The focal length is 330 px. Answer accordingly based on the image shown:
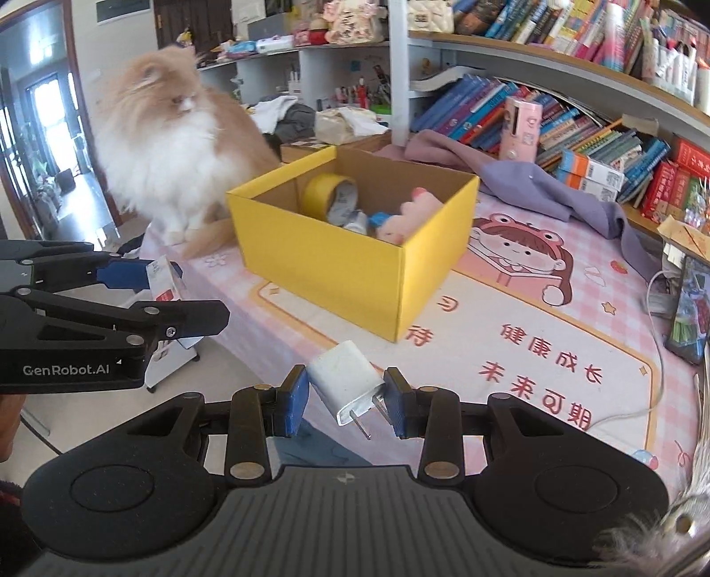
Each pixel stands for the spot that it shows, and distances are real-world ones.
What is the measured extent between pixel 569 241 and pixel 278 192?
1.617 feet

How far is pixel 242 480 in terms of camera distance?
0.173ft

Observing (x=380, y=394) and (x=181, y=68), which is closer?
(x=380, y=394)

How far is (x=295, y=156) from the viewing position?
0.748 m

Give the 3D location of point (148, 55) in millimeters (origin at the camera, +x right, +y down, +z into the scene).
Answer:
(-251, -307, 283)

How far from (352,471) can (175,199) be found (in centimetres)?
49.8

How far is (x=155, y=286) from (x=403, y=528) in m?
0.166

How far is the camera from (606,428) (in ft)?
0.766

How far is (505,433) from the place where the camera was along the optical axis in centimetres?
6.6

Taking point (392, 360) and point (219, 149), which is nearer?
point (392, 360)

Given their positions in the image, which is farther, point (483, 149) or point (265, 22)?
point (265, 22)

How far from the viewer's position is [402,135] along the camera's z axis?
770mm

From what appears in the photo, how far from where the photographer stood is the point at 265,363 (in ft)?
1.399

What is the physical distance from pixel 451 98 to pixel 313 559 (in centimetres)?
89.3

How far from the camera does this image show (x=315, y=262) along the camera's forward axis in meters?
0.342

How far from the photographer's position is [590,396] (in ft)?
0.870

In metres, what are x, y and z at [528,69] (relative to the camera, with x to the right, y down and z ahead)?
(0.480, -0.590, 0.615)
